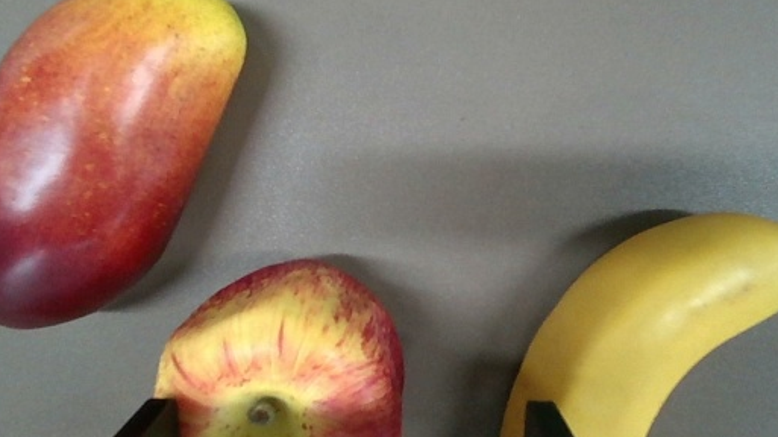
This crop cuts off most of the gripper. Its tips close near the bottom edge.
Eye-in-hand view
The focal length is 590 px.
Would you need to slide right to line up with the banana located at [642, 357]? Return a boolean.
True
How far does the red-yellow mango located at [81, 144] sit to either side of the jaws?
0.07m to the left
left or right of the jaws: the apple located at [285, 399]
Left
